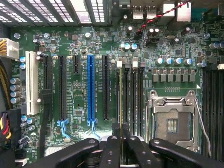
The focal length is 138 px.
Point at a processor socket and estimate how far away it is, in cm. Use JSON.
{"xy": [172, 121], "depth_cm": 19.8}
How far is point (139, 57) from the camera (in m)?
0.20
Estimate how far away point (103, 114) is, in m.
0.20
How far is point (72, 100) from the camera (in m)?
0.20
